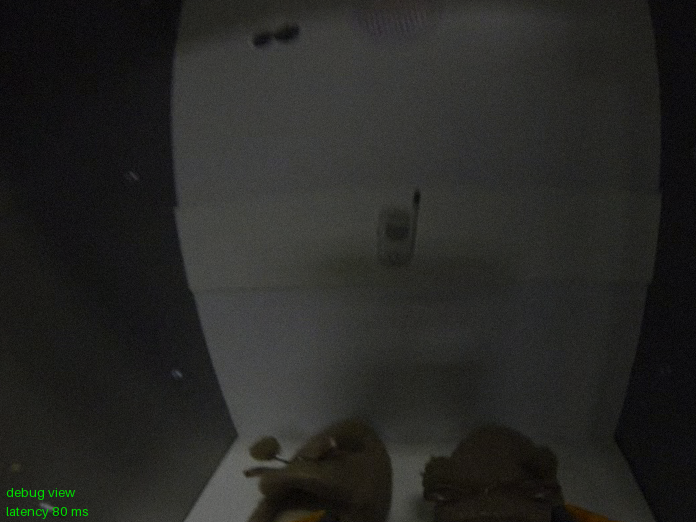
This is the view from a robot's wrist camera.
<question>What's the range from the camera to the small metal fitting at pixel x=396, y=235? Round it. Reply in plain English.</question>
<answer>The depth of the small metal fitting at pixel x=396, y=235 is 11 inches.</answer>
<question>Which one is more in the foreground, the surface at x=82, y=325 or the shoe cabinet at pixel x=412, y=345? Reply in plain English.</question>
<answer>Comparing the surface at x=82, y=325 with the shoe cabinet at pixel x=412, y=345, the nearer to the camera is the surface at x=82, y=325.</answer>
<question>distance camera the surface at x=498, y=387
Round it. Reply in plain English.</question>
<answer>The photo places the surface at x=498, y=387 at a depth of 12 inches.</answer>
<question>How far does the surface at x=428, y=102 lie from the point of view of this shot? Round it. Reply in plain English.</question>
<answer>Looking through the camera, the surface at x=428, y=102 is about 10 inches away.</answer>
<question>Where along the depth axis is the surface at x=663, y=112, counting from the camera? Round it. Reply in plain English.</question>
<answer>Measured from the camera, the surface at x=663, y=112 is 9 inches away.</answer>
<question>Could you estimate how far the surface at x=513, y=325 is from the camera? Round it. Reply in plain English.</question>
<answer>The distance between the lens and the surface at x=513, y=325 is 11 inches.</answer>
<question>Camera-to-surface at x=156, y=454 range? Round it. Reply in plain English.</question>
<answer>The surface at x=156, y=454 appears at a camera distance of 10 inches.</answer>
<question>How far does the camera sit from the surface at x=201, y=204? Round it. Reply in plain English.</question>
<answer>The distance between the lens and the surface at x=201, y=204 is 12 inches.</answer>
